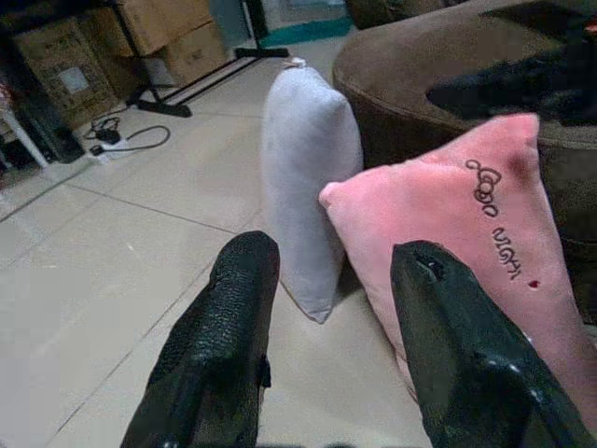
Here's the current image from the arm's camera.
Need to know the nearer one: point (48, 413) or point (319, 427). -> Point (319, 427)
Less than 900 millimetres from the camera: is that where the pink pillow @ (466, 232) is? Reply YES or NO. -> YES
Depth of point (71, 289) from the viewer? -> 877 millimetres
